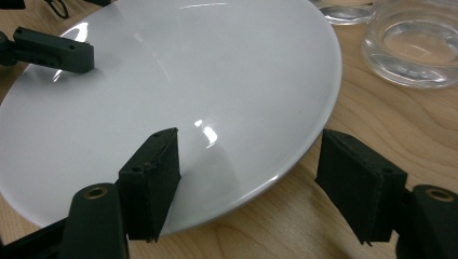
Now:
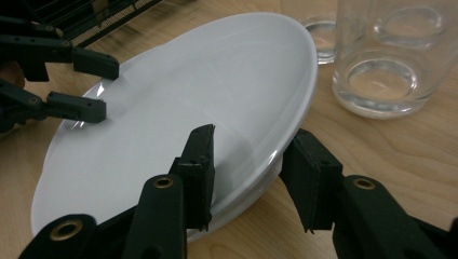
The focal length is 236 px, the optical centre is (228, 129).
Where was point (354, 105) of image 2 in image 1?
[387, 71]
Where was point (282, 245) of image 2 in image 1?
[304, 228]
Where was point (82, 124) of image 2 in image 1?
[58, 74]
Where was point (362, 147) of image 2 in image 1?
[398, 119]
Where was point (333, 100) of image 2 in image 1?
[361, 66]
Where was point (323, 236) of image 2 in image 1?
hidden
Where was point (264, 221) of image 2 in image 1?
[281, 199]
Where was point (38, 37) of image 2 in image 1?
out of view
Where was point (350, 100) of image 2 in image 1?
[382, 66]
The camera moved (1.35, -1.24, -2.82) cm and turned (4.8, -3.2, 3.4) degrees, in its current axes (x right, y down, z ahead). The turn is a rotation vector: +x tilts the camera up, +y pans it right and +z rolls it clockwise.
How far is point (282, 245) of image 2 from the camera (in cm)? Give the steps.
Same point in image 1: (304, 228)
Lens distortion: small
Without the rotation = (304, 228) rotated by (-4.8, 3.2, -3.4) degrees = (329, 249)
Disparity in x = 329 − 282 = 47 px
Pixels from centre = 329 − 228 = 101 px
Depth = (focal length × move right − pixels from centre × move ahead) ÷ disparity = (236 × 1.35 − 101 × (-2.82)) ÷ 47 = (318.6 − (-284.82)) ÷ 47 = 603.42 ÷ 47 = 12.8 cm
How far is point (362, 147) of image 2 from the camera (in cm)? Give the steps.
Same point in image 1: (398, 119)
Lens distortion: small
Without the rotation = (398, 119) rotated by (-4.8, 3.2, -3.4) degrees = (418, 128)
Disparity in x = 418 − 362 = 56 px
Pixels from centre = 418 − 228 = 190 px
Depth = (focal length × move right − pixels from centre × move ahead) ÷ disparity = (236 × 1.35 − 190 × (-2.82)) ÷ 56 = (318.6 − (-535.8)) ÷ 56 = 854.4 ÷ 56 = 15.3 cm
